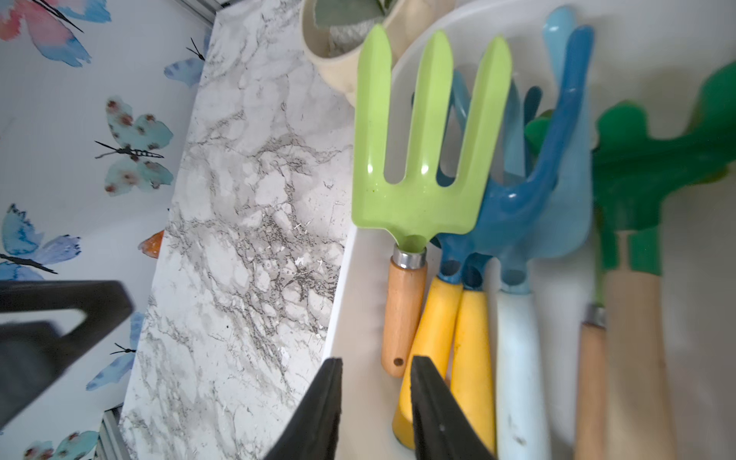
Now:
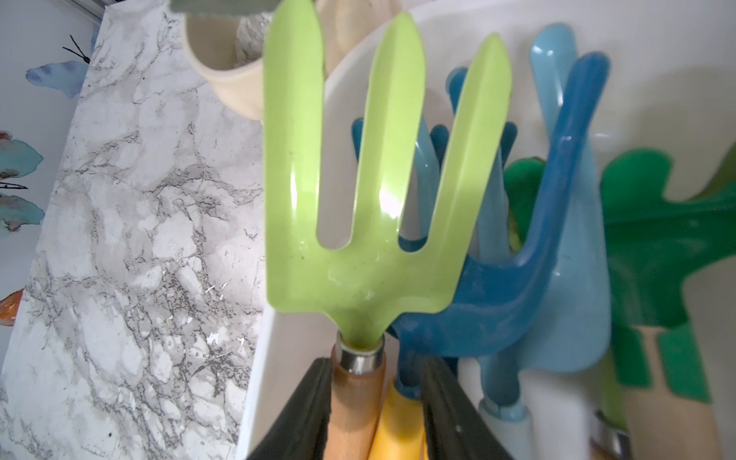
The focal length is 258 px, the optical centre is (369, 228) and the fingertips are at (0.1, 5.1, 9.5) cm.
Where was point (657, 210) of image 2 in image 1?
[651, 146]
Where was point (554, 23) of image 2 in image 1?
[560, 6]
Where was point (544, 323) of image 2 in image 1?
[545, 226]
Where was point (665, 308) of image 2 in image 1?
[642, 216]
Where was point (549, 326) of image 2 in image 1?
[548, 228]
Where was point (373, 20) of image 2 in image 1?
[431, 17]
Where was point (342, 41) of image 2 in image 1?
[409, 33]
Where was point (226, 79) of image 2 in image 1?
[330, 65]
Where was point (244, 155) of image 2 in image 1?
[324, 125]
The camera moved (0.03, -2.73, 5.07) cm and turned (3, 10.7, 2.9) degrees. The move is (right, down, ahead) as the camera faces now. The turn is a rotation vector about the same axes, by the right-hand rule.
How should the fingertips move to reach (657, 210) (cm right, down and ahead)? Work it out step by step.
Match in image 1: (651, 146)
Lens distortion: small
With the camera's turn undone = (651, 146) rotated by (-3, -10.7, -2.9) degrees = (556, 161)
Shift in x = 556 - 657 = -101 px
Pixels from centre = 556 - 369 = 187 px
Depth = (focal length × move right - pixels from centre × move ahead) / shift = (258 × 0.03 - 187 × 5.07) / (-101) = (7.74 - 948.09) / (-101) = -940.35 / (-101) = 9.3 cm
Right of the camera = (x - centre x) × depth / focal length = (657 - 369) × 9.3 / 258 = 10.4 cm
Down from the camera = (y - centre y) × depth / focal length = (210 - 228) × 9.3 / 258 = -0.6 cm
Offset = (right, down, depth) - fingertips = (10.4, -0.6, 9.3) - (0.1, 5.1, 9.5) = (10.3, -5.7, -0.2) cm
Between the fingers? no
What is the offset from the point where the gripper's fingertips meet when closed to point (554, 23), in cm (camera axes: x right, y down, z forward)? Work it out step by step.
Match in image 1: (560, 6)
Lens distortion: small
With the camera's turn undone = (560, 6) rotated by (-3, -10.7, -2.9) degrees = (479, 42)
Shift in x = 479 - 554 = -75 px
Pixels from centre = 479 - 369 = 110 px
Depth = (focal length × move right - pixels from centre × move ahead) / shift = (258 × 0.03 - 110 × 5.07) / (-75) = (7.74 - 557.7) / (-75) = -549.96 / (-75) = 7.3 cm
Right of the camera ≈ 5.3 cm
Down from the camera ≈ -5.5 cm
Offset = (right, down, depth) - fingertips = (5.3, -5.5, 7.3) - (0.1, 5.1, 9.5) = (5.2, -10.6, -2.2) cm
Between the fingers? no
